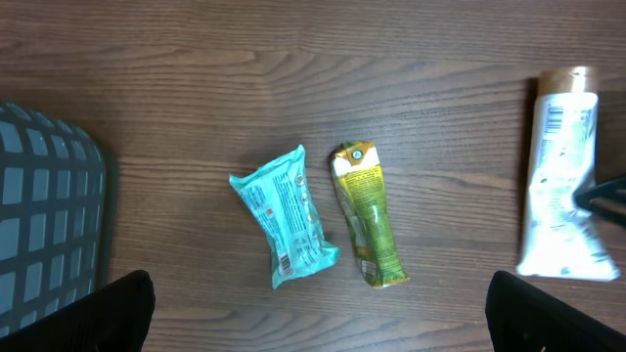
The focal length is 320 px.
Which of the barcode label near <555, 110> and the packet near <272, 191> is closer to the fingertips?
packet
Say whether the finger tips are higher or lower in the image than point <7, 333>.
higher
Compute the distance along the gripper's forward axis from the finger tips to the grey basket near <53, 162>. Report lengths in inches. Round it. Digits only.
6
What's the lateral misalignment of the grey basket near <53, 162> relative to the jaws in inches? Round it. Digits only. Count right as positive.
-8
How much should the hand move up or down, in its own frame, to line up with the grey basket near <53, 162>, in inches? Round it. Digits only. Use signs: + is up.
-1
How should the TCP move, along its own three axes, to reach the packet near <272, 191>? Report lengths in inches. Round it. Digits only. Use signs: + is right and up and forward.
[-2, -3, 8]
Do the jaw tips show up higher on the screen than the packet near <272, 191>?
no
